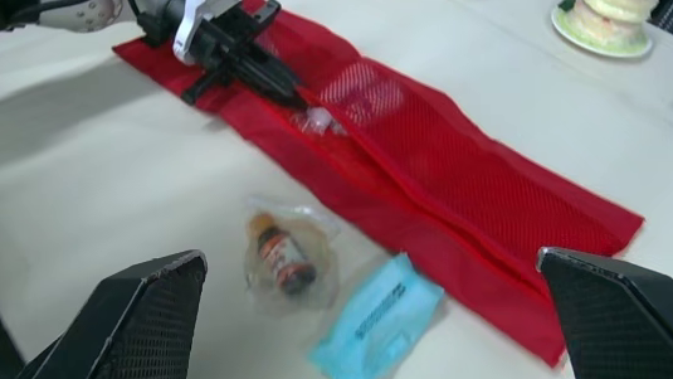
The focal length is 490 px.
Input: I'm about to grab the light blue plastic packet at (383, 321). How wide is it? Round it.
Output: Approx. 0.05 m.
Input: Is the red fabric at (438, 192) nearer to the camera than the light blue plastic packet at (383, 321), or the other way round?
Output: The light blue plastic packet.
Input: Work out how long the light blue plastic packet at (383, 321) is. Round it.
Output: Approx. 0.09 m.
